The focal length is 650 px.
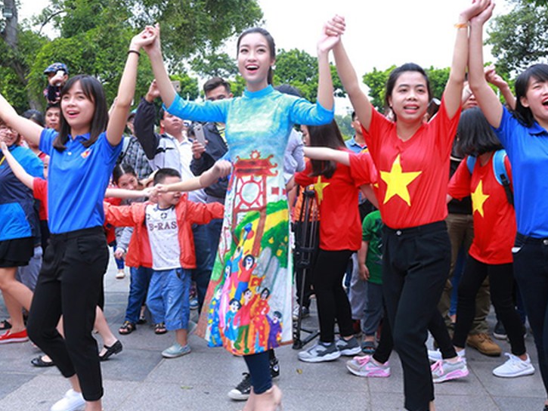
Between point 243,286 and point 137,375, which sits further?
point 137,375

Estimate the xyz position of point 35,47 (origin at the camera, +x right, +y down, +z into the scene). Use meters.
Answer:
(-8.43, -5.57, 22.44)

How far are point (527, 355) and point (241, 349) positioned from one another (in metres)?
2.47

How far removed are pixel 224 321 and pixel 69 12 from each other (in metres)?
21.2

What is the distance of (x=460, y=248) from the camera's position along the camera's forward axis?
17.6 feet

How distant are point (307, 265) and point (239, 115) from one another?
180cm

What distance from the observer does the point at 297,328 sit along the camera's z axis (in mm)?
5275

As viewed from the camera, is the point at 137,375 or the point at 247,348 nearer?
the point at 247,348

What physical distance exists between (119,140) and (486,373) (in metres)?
3.04

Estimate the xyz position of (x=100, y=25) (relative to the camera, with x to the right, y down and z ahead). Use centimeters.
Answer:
(-542, -561, 1979)

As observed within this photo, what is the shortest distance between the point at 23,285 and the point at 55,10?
70.6 ft

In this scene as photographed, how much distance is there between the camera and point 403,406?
159 inches

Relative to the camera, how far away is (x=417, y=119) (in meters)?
3.42

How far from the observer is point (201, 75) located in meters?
56.0

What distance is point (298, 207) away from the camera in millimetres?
5280

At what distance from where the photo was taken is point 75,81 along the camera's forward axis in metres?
3.61

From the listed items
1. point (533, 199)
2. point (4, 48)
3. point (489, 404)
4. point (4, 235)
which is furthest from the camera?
point (4, 48)

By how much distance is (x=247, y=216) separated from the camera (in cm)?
335

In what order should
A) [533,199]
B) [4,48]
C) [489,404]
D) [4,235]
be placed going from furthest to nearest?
1. [4,48]
2. [4,235]
3. [489,404]
4. [533,199]

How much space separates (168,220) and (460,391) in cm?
258

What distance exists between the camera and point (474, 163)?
485 centimetres

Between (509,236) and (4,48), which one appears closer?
(509,236)

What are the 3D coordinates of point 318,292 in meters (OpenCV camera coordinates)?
(0.33, 0.65, 4.91)
